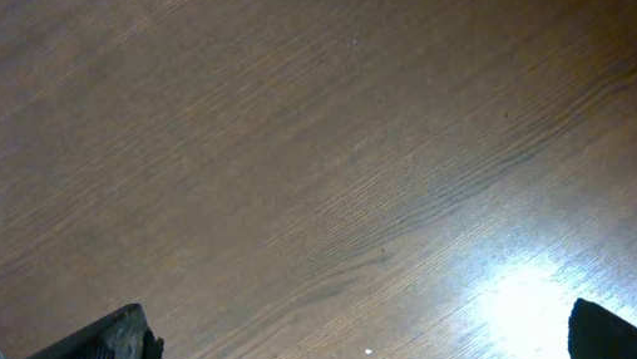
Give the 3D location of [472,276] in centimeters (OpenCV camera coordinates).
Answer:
(13.7, 8.6, 35.2)

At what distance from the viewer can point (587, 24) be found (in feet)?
1.136

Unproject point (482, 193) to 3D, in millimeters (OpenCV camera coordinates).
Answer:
(145, 13, 350)

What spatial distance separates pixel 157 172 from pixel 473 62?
286mm

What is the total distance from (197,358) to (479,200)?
0.914ft

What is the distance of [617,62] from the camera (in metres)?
0.347

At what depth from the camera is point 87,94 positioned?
344 millimetres

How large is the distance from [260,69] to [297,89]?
35 mm

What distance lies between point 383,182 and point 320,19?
149 millimetres

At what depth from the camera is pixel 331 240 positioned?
13.78 inches

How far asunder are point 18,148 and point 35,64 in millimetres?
70

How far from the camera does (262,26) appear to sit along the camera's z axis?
13.57 inches

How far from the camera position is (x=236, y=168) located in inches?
13.67

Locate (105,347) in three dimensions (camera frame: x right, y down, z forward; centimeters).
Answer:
(-4.1, 3.2, 8.0)

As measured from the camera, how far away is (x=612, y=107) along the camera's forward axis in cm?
34.8

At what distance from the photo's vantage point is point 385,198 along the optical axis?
34.9 cm

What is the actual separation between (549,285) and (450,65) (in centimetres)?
21.6

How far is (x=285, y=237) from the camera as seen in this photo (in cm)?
34.9
